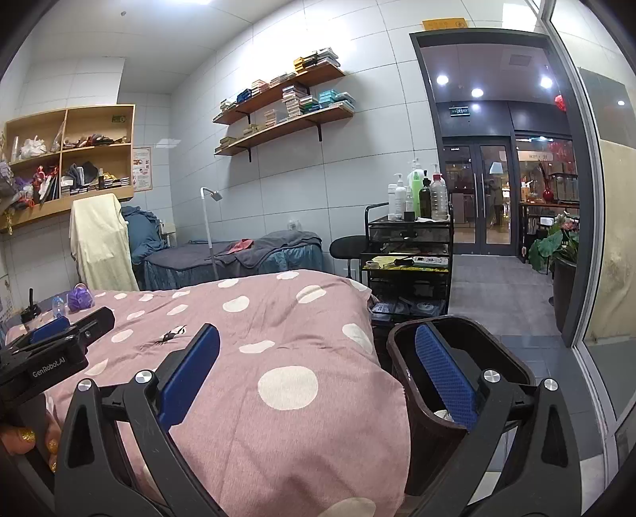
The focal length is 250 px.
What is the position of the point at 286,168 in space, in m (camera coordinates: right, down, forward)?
(-0.234, -0.651, 1.686)

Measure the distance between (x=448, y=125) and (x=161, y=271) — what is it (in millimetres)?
4640

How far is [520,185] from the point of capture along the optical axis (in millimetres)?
2951

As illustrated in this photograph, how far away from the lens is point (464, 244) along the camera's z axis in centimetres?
379.4

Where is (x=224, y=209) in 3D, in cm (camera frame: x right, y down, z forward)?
(-89.7, -45.3, 216.8)

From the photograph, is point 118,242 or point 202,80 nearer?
point 118,242

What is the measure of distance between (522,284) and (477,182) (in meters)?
2.086

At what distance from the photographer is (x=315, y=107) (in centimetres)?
129.2

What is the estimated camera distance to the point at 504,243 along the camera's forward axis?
339.8 centimetres

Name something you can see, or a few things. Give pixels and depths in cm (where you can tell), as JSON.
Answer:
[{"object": "dark brown trash bin", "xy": [424, 434], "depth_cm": 24.6}, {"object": "black stool", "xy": [350, 247], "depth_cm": 134.5}, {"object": "potted plant", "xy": [561, 263]}]

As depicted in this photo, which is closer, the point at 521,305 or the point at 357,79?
the point at 357,79

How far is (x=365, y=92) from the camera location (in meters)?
1.240

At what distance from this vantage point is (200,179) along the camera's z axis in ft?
7.570

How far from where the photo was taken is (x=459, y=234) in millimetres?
3839

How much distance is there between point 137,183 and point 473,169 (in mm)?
5103

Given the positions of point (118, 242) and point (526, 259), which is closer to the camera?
point (118, 242)

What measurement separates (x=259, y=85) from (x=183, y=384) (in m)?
1.885

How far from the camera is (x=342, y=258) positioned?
138.5 centimetres
